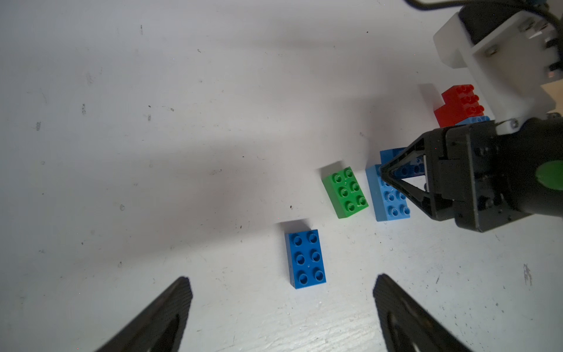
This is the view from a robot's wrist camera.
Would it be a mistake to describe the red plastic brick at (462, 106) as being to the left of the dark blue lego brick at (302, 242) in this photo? yes
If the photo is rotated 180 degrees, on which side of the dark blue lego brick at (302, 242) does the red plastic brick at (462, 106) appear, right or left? left
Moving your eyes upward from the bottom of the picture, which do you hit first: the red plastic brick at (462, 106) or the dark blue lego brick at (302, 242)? the dark blue lego brick
